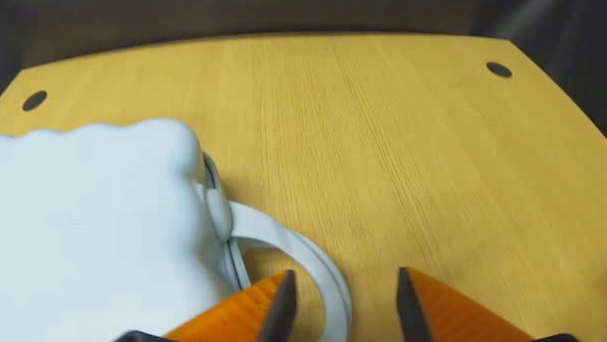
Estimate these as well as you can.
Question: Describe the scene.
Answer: A pale, light-blue or white object with a wavy edge and a curved handle-like band rests on the left of a yellowish wooden surface. Two orange and black gripper fingers reach in from the bottom. The area beyond the wooden surface is dark.

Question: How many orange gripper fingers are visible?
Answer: There are two orange gripper fingers.

Question: I need to know: is the point at <296, 217> nearer the camera than the wooden table seen at <411, 160> is? Write 1 for yes and 0 for no.
Answer: 1

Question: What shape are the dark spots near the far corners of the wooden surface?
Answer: Round, like small discs.

